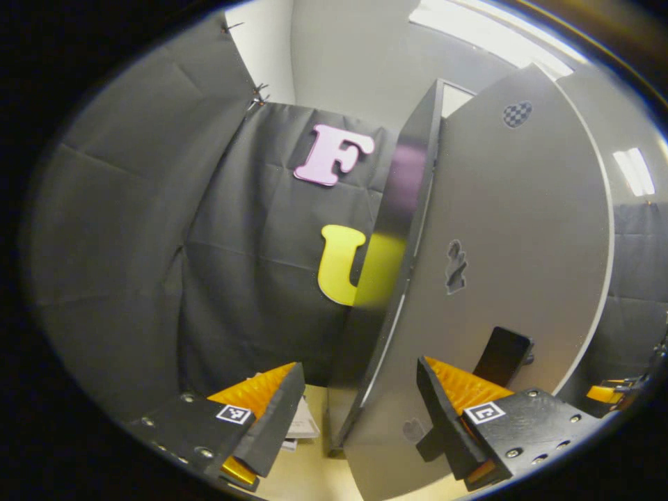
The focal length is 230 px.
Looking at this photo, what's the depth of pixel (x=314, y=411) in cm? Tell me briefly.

Judging by eye, pixel (x=314, y=411) is 57.9 cm from the camera.

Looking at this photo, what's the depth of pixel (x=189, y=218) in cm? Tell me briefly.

Judging by eye, pixel (x=189, y=218) is 74.6 cm from the camera.

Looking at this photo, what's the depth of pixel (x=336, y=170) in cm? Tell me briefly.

Judging by eye, pixel (x=336, y=170) is 92.3 cm from the camera.

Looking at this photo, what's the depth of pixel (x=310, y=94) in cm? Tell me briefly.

Judging by eye, pixel (x=310, y=94) is 201.3 cm from the camera.

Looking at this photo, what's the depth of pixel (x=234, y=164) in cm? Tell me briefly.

Judging by eye, pixel (x=234, y=164) is 85.4 cm from the camera.

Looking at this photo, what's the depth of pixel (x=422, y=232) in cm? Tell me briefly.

Judging by eye, pixel (x=422, y=232) is 31.6 cm from the camera.

